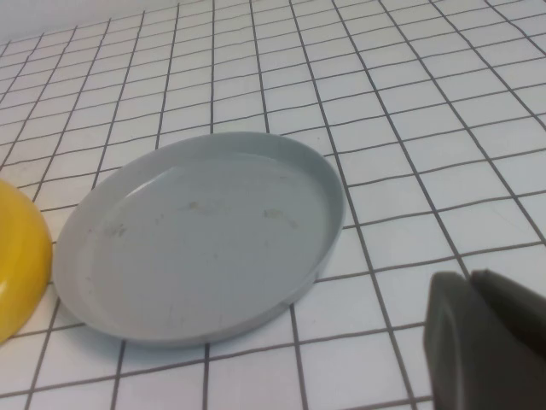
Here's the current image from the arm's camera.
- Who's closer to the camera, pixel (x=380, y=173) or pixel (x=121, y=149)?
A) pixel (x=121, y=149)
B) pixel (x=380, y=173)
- B) pixel (x=380, y=173)
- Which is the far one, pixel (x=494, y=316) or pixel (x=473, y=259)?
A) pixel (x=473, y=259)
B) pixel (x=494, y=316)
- A) pixel (x=473, y=259)
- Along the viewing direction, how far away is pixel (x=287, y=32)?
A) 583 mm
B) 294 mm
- A) 583 mm
